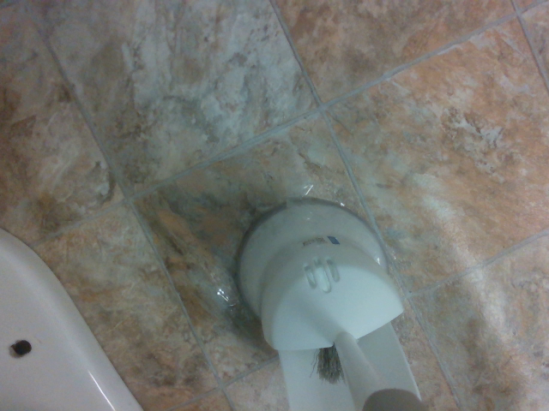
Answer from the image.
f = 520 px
<question>The spot at pixel x=302, y=347 and the floor located at x=411, y=128: which is further from the camera?</question>
<answer>the floor located at x=411, y=128</answer>
<question>what is distance of the spot at pixel x=115, y=130 to the camera</question>
<answer>47.1 cm</answer>
<question>From the spot at pixel x=210, y=32, how far is the floor located at x=411, y=128?</question>
<answer>20.0 cm</answer>
<question>Find the distance between the spot at pixel x=210, y=32 and the camera.</question>
<answer>46.4 cm</answer>
